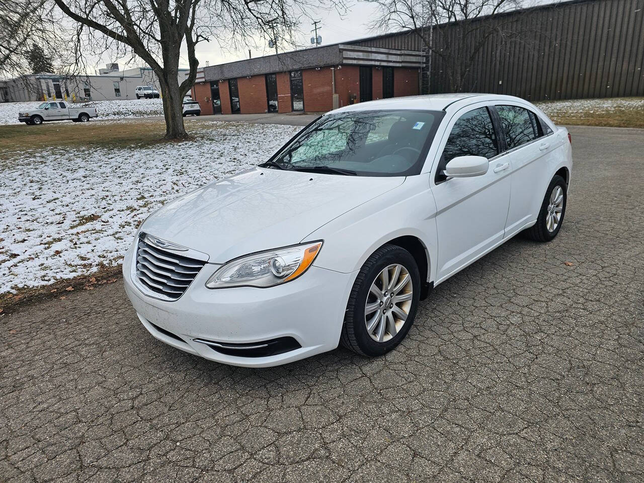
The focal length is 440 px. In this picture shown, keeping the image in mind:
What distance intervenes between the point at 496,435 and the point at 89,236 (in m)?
5.57

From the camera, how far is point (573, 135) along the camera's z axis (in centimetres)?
1461

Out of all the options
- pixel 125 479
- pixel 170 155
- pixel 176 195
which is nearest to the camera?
pixel 125 479

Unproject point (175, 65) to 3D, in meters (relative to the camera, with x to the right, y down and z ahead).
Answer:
(-5.34, -6.44, 16.12)

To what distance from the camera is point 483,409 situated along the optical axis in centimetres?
246

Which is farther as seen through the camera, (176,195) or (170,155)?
(170,155)

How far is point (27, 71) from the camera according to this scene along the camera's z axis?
15.2 metres

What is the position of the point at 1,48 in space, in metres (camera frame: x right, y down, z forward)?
(-9.71, -5.85, 13.37)

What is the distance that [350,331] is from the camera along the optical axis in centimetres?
273

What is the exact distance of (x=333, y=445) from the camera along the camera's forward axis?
2271 mm

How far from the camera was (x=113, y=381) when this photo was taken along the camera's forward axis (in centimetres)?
292

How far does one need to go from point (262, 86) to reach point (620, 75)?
85.0ft

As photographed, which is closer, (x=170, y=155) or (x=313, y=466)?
(x=313, y=466)

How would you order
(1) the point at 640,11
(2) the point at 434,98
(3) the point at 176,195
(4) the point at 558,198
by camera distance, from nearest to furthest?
(2) the point at 434,98 < (4) the point at 558,198 < (3) the point at 176,195 < (1) the point at 640,11

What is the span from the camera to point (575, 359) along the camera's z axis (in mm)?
2865

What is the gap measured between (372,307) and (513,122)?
2680 millimetres

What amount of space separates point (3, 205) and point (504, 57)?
33.4m

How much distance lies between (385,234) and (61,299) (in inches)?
133

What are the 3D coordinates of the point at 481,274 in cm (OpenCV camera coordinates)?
(154, 32, 426)

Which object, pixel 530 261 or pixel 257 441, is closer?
pixel 257 441

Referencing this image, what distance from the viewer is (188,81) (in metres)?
17.0

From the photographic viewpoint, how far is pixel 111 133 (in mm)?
20406

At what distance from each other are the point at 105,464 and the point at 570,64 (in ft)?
115
